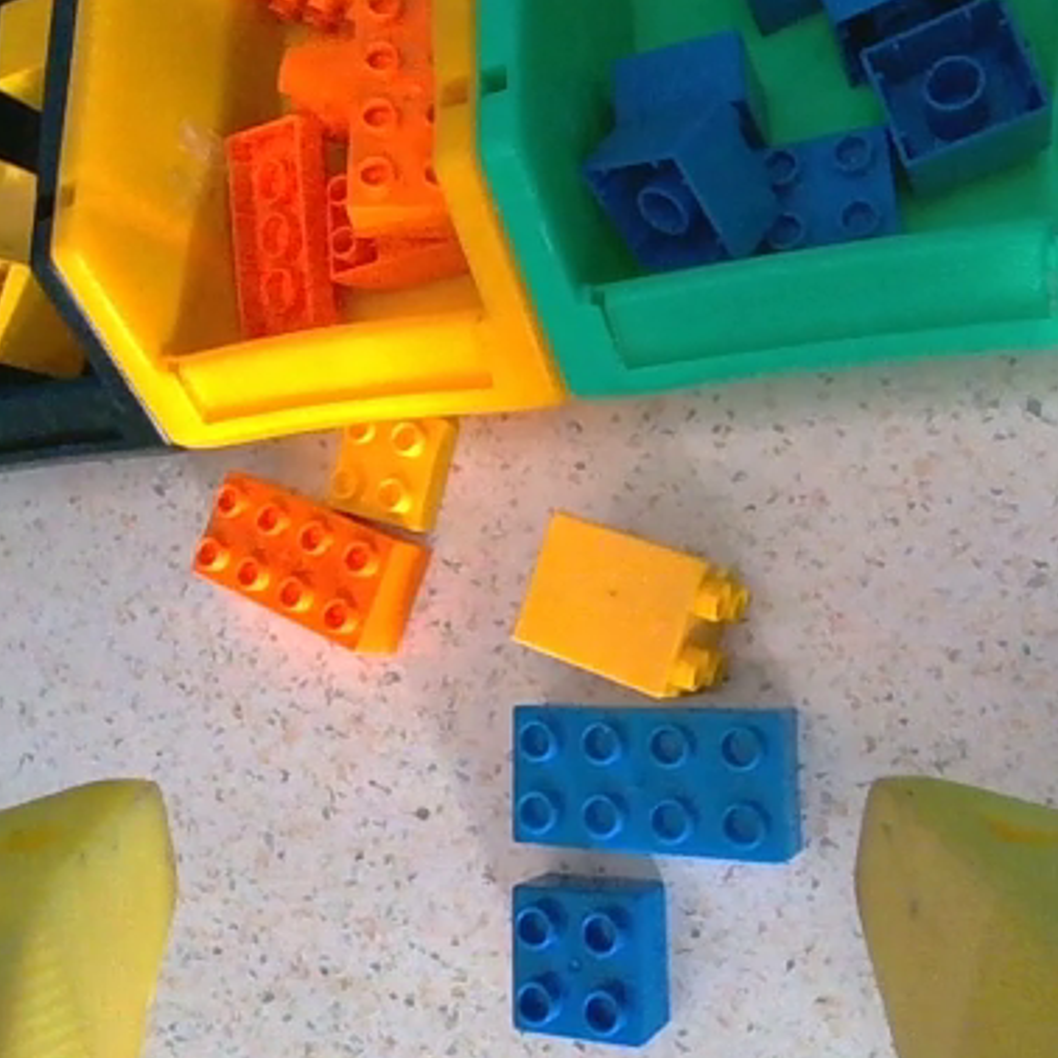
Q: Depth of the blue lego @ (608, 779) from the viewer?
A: 9.8 inches
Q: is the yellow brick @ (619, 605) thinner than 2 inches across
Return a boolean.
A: true
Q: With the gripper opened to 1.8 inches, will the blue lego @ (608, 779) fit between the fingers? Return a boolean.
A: true
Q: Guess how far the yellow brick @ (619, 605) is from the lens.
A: 9.6 inches
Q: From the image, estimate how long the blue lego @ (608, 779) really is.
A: 2.5 inches
